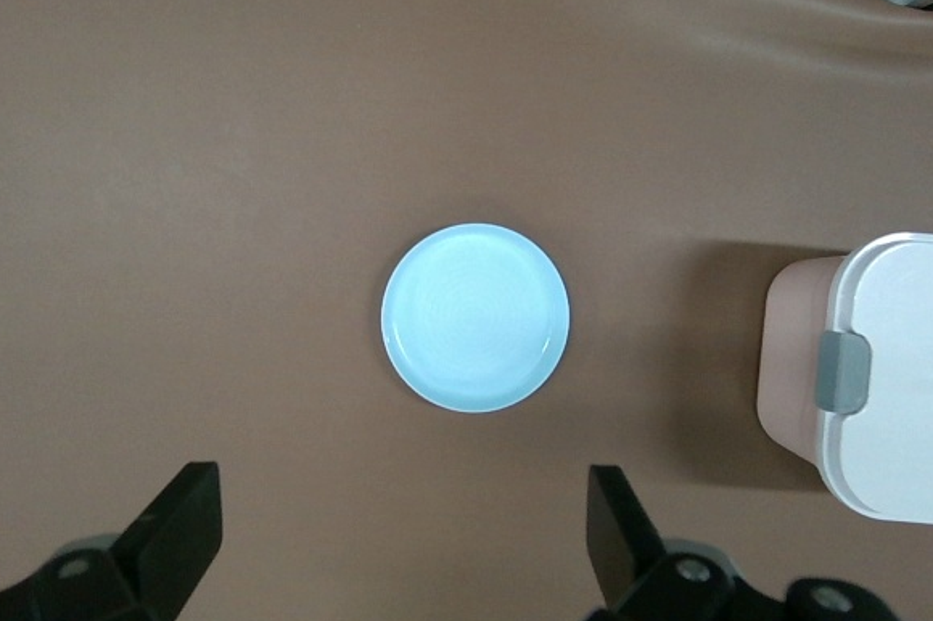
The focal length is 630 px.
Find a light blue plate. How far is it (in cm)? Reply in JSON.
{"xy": [475, 312], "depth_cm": 62.5}
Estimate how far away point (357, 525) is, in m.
0.621
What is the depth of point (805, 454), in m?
0.565
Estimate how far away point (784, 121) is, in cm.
66.2
